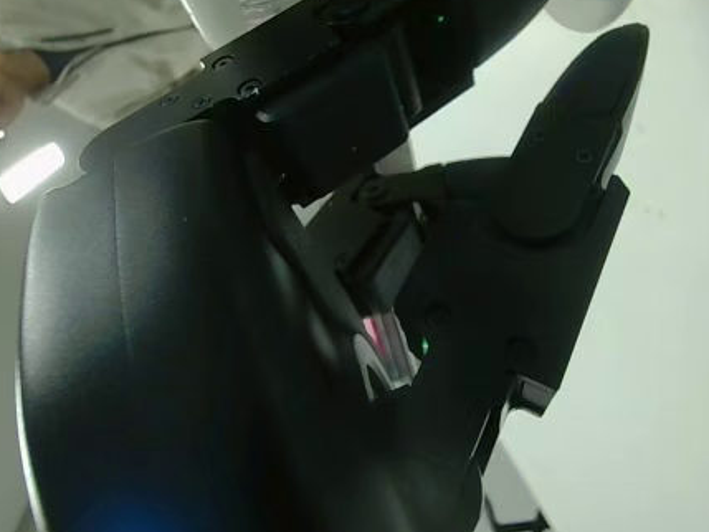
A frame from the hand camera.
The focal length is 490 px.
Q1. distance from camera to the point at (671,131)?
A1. about 177 millimetres

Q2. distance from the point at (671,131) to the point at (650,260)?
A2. about 67 millimetres

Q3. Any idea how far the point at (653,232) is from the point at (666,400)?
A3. about 104 millimetres

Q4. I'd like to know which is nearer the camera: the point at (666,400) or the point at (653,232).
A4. the point at (653,232)

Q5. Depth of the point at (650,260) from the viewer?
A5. about 219 millimetres

